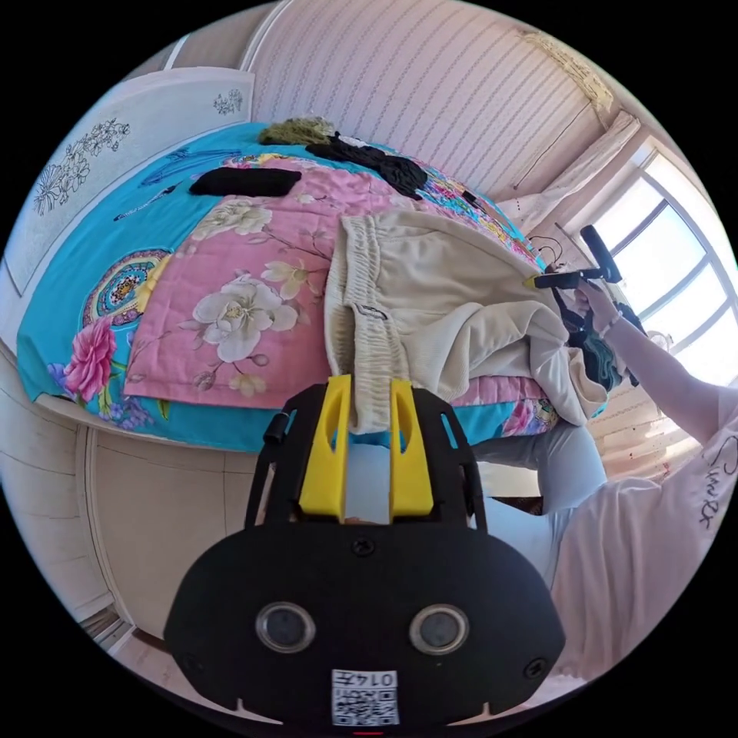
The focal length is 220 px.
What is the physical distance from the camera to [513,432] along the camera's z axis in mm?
432

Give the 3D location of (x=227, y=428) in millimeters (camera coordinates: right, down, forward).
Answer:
(-190, 68, 239)

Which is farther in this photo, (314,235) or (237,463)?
(237,463)

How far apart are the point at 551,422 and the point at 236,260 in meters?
0.856

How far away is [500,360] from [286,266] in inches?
16.21

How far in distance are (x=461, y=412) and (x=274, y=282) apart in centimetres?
37.2

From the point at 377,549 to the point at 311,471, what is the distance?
0.115 feet

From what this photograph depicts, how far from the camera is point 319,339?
0.907 ft

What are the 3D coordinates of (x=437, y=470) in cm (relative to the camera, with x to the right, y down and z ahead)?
(2.3, 3.4, 7.1)

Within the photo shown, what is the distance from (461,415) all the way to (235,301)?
0.401m

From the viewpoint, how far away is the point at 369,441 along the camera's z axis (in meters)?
0.278

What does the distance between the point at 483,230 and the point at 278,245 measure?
1.006 m

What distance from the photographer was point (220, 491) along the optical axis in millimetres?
587

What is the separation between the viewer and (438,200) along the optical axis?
0.813 metres

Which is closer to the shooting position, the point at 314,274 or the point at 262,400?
the point at 262,400

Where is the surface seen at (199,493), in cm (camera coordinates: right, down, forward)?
(-61.6, 41.7, 54.7)

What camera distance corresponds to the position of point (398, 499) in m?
0.062

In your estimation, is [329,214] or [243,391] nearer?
[243,391]

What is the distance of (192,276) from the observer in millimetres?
229

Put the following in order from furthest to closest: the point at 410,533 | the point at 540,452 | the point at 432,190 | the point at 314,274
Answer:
1. the point at 432,190
2. the point at 540,452
3. the point at 314,274
4. the point at 410,533

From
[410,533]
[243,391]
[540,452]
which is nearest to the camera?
[410,533]

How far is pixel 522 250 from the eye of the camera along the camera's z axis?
1.078 metres

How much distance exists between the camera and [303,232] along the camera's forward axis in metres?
0.346
